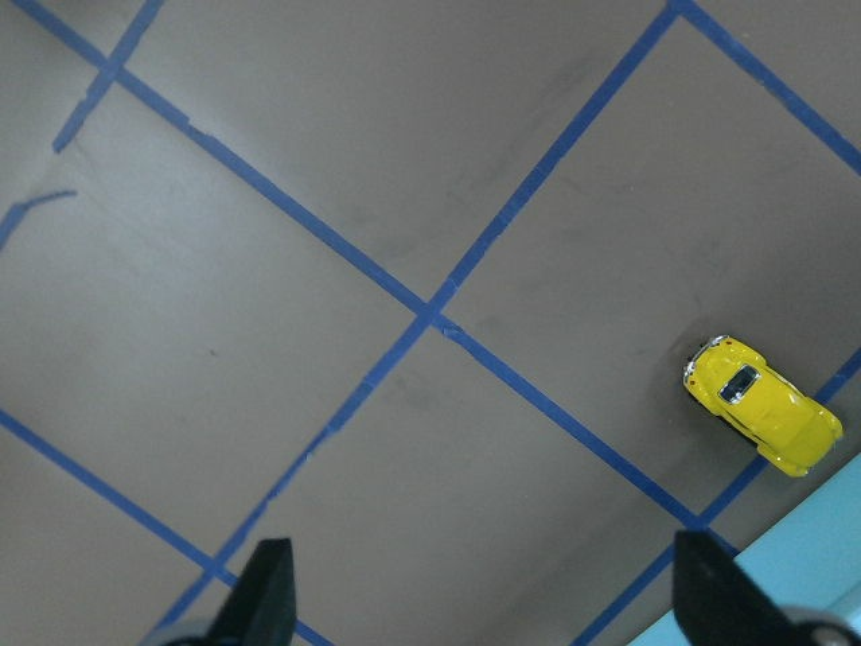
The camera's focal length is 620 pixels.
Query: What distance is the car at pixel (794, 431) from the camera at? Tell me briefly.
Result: The camera is 382 mm from the car at pixel (794, 431).
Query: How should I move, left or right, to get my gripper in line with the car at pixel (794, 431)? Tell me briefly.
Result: Easy: right.
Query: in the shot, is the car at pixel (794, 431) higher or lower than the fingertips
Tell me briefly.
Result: The car at pixel (794, 431) is higher in the shot.
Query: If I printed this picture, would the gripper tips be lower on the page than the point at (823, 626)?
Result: No.
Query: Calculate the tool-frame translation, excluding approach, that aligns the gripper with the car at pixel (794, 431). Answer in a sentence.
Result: It's 209 mm to the right and 29 mm down in the gripper's frame.
